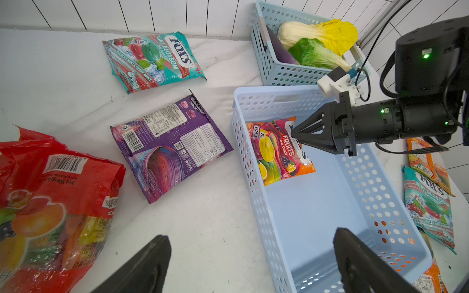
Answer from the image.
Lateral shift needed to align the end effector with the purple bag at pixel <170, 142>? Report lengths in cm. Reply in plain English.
Taken left-right from the claw, the purple bag at pixel <170, 142> is located 11.9cm to the left.
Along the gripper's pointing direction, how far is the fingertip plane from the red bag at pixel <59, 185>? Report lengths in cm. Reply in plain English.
Moving straight along its axis, the tool tip reaches the level of the red bag at pixel <59, 185> after 8.6cm.
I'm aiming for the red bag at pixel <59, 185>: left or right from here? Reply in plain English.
To bring the tool in line with the red bag at pixel <59, 185>, nudge it left.
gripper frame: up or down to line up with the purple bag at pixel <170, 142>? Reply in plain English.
To aim directly at the purple bag at pixel <170, 142>, the end effector must shift, in its own frame, down.
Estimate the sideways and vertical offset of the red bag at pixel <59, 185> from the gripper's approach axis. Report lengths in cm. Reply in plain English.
Aligning the claw with the red bag at pixel <59, 185> in the end effector's frame takes 20.9cm to the left and 3.3cm down.
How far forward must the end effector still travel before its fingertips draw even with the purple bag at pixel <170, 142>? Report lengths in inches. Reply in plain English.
Ignoring sideways offset, the purple bag at pixel <170, 142> is ahead of the fingertips along the tool axis by 7.1in.
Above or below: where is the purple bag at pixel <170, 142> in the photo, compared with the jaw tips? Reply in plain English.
The purple bag at pixel <170, 142> appears above the jaw tips in the photo.
